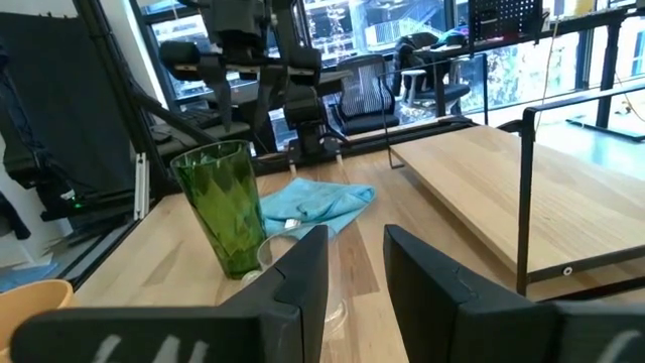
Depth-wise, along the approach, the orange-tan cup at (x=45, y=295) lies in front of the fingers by 0.10 metres.
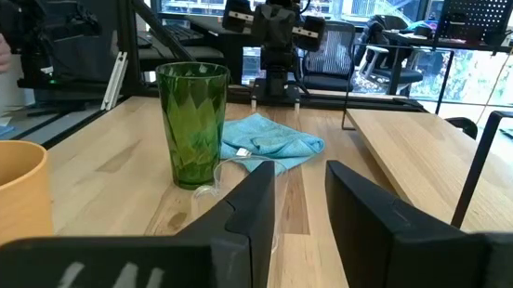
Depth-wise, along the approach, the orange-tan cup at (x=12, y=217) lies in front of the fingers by 0.06 metres.
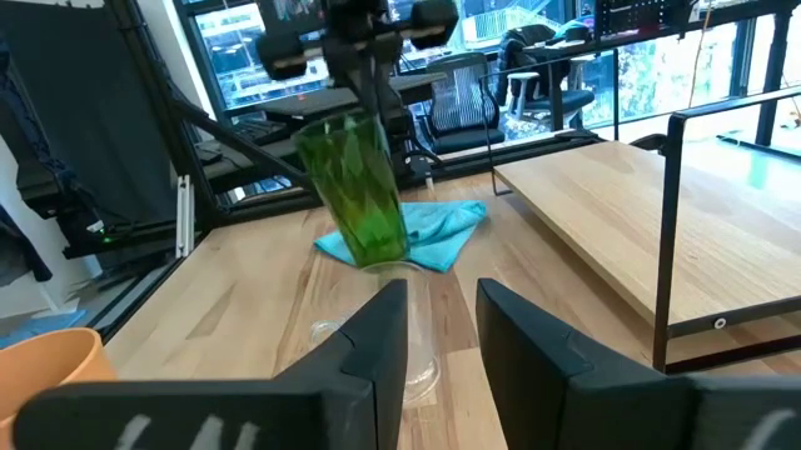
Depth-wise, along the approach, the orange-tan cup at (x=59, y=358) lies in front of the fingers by 0.11 metres.
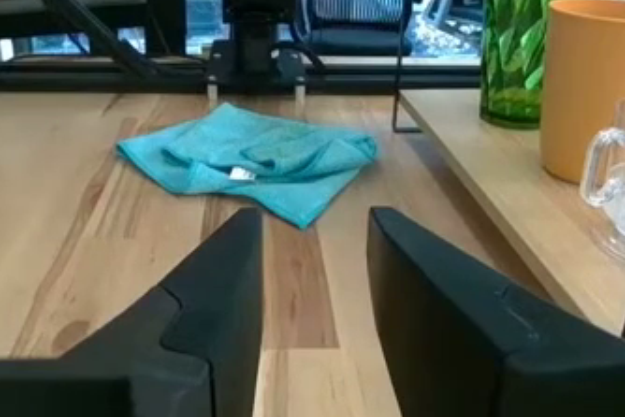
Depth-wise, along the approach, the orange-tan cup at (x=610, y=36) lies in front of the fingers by 0.29 metres.
